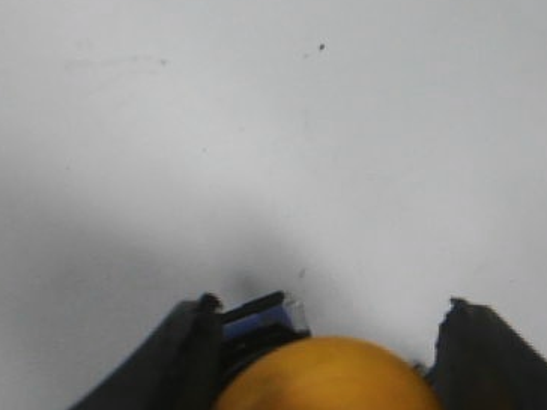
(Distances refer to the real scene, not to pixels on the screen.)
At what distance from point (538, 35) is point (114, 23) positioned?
13.2 cm

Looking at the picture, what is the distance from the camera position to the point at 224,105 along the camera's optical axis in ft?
0.69

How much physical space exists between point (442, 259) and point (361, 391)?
129mm

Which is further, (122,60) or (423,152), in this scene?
(423,152)

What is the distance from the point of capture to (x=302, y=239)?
0.703ft

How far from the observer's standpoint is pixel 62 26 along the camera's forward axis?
200 millimetres

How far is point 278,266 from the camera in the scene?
0.21 m

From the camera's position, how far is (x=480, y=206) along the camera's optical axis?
22.9 cm

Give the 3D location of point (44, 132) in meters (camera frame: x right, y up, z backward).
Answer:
(-0.059, 0.019, -0.198)

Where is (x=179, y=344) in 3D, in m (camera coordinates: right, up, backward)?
(-0.012, -0.019, -0.101)

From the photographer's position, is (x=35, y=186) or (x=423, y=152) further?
(x=423, y=152)

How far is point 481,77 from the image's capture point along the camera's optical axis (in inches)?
9.03

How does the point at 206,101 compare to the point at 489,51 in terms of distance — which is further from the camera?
the point at 489,51

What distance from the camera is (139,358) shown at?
0.10m

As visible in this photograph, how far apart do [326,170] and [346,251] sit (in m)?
0.03

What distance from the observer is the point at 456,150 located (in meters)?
0.23

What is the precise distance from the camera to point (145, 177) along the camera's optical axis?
0.20m

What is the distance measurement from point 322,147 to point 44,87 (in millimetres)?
77

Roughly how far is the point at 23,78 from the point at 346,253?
0.10 meters

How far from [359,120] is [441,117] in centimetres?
2.7

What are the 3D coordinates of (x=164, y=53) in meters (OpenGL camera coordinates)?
(-0.030, 0.042, -0.206)
